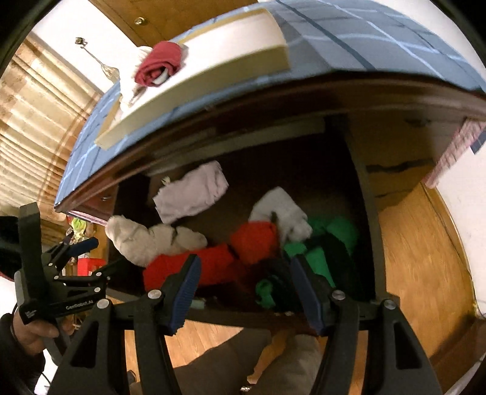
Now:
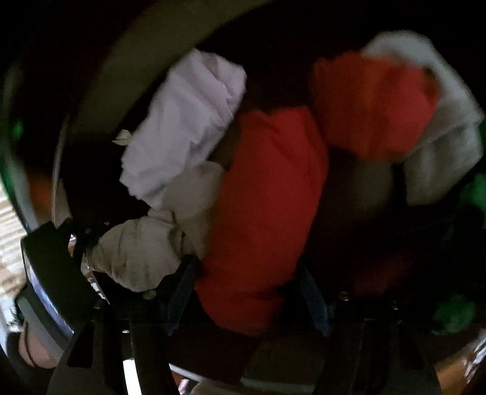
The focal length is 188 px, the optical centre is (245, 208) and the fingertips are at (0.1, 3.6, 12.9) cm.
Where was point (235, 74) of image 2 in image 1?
[223, 185]
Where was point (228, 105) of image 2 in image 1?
[214, 197]
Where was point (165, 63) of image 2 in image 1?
[202, 158]
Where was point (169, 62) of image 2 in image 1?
[204, 159]
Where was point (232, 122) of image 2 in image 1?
[213, 204]
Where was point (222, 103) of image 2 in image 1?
[211, 195]
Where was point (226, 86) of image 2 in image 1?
[217, 188]
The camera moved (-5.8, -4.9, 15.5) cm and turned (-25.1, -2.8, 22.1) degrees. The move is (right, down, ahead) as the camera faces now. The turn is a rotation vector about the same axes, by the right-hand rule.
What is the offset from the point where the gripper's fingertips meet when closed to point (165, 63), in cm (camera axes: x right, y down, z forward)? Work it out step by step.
Same point in image 1: (202, 158)
Lens distortion: too large to triangulate
Estimated depth: about 12.7 cm
Right of the camera: about -7.6 cm
Down from the camera: about -13.9 cm
From the fingertips = (right, down, depth) - fingertips = (-7.6, -13.9, 12.7) - (0.1, 3.6, 12.9) = (-7.7, -17.5, -0.2) cm
Between the fingers? no
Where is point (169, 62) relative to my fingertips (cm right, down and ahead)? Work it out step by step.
Same point in image 1: (204, 159)
Lens distortion: too large to triangulate
Estimated depth: about 12.7 cm
Right of the camera: about -7.2 cm
Down from the camera: about -14.0 cm
From the fingertips = (right, down, depth) - fingertips = (-7.2, -14.0, 12.7) - (0.1, 3.6, 12.9) = (-7.3, -17.6, -0.2) cm
Between the fingers? no
